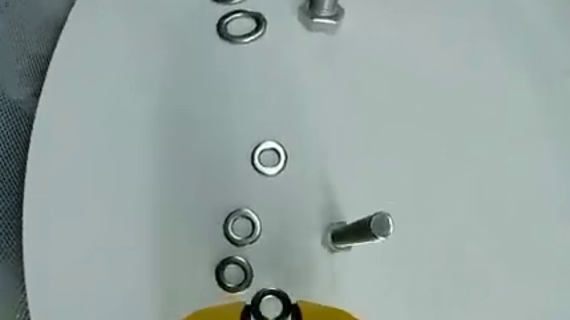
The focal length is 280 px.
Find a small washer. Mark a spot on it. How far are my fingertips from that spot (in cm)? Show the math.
Where the fingertips would meet: pixel (283, 294), depth ≈ 12.8 cm
Small washer: pixel (269, 169), depth ≈ 15.2 cm
Ahead = object depth - fingertip depth = 15.2 - 12.8 = 2.4 cm
Right of the fingertips ≈ -0.6 cm
Down from the fingertips ≈ -6.1 cm
Straight-line distance = √(ahead² + right² + down²) = √(2.4² + (-0.6)² + (-6.1)²) = 6.6 cm
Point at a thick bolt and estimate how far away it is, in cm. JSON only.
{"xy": [322, 15], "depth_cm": 16.8}
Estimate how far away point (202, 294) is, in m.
0.137
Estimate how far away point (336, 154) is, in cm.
15.4
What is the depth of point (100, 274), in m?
0.140
